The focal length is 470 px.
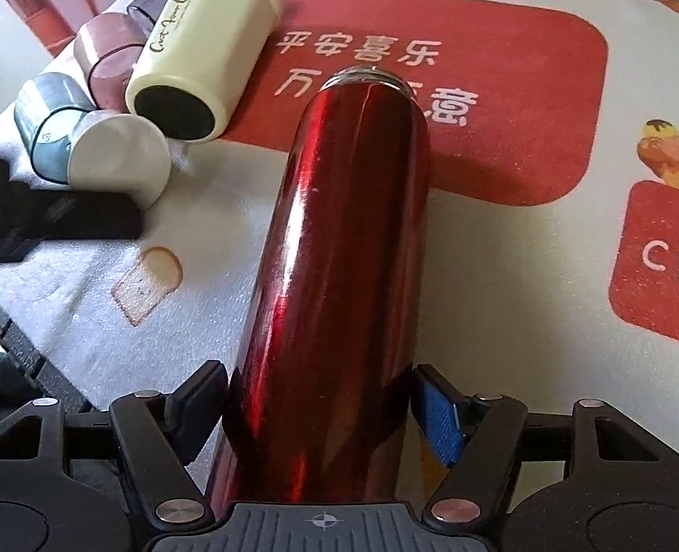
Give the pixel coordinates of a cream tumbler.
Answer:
(210, 44)

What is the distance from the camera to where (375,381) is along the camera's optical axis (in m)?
0.115

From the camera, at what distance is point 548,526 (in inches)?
2.03

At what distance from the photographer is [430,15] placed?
28.6cm

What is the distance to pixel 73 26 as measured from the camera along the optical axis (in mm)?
944

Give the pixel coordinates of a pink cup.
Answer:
(106,60)

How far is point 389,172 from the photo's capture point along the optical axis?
0.141 m

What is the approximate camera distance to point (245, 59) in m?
0.266

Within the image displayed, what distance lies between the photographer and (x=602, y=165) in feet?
0.636

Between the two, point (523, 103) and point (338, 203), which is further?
point (523, 103)

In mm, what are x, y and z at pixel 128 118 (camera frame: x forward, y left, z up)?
(233, 118, 88)

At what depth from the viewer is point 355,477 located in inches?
4.13

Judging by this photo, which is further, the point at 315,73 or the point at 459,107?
the point at 315,73

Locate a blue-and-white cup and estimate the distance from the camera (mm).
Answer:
[89,145], 227 mm

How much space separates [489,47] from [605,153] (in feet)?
0.348

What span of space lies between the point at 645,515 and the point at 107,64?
14.65 inches

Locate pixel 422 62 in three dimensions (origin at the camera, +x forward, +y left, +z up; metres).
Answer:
(0.264, -0.052, 0.131)

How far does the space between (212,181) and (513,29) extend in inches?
8.47

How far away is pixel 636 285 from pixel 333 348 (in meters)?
0.134

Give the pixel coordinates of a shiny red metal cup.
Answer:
(341, 226)

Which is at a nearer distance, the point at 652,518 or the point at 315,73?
the point at 652,518
